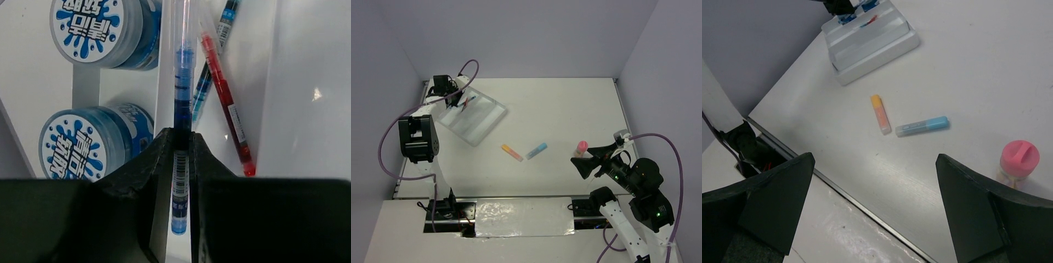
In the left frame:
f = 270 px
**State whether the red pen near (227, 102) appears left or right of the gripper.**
right

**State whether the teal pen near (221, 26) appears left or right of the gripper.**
right

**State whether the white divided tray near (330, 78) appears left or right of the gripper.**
right

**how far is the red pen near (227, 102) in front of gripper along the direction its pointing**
54 millimeters

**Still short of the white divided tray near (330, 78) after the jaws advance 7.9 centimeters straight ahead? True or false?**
false

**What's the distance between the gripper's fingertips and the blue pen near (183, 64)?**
41 millimeters

